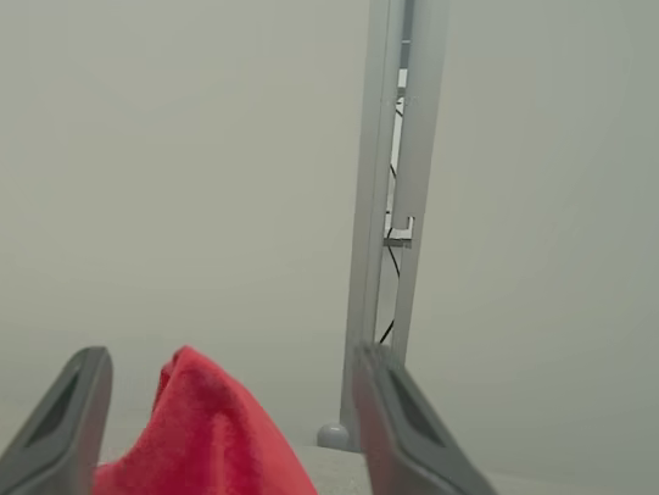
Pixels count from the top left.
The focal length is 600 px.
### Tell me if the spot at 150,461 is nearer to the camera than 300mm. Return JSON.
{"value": true}

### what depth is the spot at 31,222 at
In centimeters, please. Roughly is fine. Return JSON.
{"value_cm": 68}

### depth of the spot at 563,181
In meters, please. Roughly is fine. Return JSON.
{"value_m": 0.64}

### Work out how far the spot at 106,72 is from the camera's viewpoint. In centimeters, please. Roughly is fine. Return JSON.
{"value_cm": 65}

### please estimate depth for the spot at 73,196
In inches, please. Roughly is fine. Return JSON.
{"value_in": 27}

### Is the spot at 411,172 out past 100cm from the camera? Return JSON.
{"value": false}

